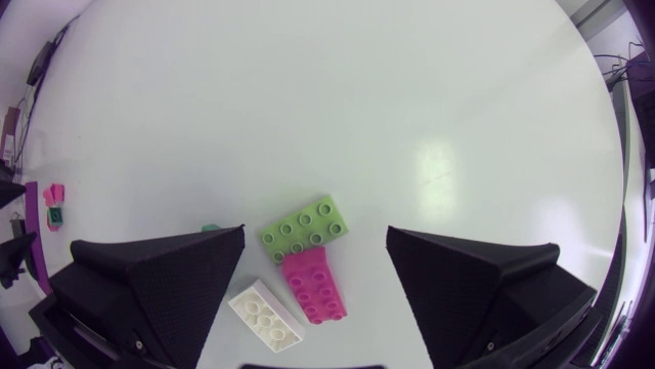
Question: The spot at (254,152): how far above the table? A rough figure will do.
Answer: 0 inches

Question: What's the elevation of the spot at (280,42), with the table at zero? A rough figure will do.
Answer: 0 inches

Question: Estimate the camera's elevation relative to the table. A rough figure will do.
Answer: 7 inches

